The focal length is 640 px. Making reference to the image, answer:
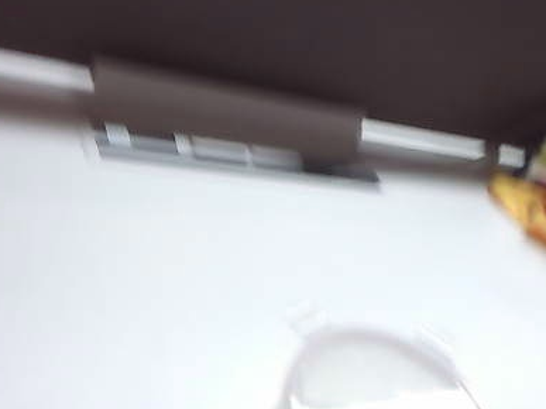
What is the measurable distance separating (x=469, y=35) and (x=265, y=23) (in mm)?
284

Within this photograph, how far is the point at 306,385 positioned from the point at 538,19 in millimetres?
670

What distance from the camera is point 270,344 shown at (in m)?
0.530

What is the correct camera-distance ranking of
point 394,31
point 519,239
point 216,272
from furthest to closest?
point 519,239, point 394,31, point 216,272

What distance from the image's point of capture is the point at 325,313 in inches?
23.25

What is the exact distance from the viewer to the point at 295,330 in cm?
55.7

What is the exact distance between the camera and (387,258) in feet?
2.326

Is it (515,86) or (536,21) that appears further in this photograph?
(515,86)

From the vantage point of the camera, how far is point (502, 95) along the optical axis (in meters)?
0.952

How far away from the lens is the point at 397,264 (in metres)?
0.706

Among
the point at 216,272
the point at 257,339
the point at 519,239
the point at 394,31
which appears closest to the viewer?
the point at 257,339

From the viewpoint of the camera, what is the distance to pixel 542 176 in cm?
95.2

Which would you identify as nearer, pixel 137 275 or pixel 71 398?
pixel 71 398

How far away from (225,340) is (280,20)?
0.398m

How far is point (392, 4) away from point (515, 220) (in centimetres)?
36.3

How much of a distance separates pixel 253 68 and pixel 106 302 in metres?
0.386

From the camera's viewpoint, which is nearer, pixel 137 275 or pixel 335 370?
pixel 335 370

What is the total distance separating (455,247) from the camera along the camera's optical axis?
0.789 m

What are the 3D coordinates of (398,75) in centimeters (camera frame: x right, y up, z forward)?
(16.7, 17.2, 85.9)

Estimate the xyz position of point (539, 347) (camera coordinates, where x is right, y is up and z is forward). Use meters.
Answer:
(0.287, -0.154, 0.679)

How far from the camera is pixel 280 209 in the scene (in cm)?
70.8

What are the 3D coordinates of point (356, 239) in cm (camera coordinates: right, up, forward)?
(9.4, -3.9, 71.9)

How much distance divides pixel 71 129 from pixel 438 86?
49.9 centimetres
